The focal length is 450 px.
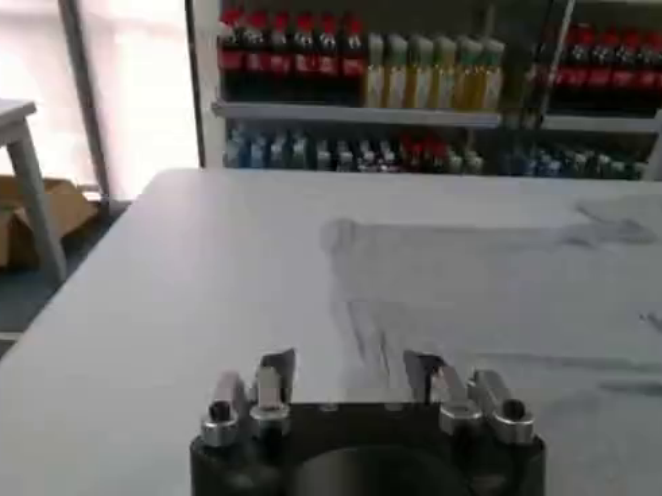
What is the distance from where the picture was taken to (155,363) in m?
0.310

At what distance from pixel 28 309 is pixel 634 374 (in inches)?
70.15

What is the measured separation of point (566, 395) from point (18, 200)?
232.2 centimetres

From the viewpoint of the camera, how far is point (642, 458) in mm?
259

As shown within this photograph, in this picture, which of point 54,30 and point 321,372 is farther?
point 54,30

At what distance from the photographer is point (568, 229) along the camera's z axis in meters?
0.530

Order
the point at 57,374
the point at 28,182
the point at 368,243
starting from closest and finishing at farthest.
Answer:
the point at 57,374 < the point at 368,243 < the point at 28,182

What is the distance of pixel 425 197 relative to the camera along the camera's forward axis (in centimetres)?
60.0

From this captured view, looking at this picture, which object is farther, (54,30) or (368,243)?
(54,30)

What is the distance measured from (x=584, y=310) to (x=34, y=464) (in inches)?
16.47

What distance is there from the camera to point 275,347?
1.084 feet

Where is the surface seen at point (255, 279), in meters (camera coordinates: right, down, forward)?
(-0.070, 0.029, 0.409)

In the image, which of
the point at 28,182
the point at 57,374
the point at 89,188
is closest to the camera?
the point at 57,374

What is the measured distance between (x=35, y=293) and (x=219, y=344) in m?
1.657

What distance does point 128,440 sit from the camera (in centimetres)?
25.5

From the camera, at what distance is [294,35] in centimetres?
129.3

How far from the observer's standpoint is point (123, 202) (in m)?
2.140

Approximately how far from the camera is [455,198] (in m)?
0.601

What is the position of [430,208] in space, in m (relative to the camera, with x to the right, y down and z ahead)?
(0.127, -0.051, 0.570)

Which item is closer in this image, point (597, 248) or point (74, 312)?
point (74, 312)

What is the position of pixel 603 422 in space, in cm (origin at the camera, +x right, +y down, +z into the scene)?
(17.3, 11.1, 28.1)

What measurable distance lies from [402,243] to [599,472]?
10.92 inches

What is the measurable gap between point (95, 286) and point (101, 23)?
1.847m
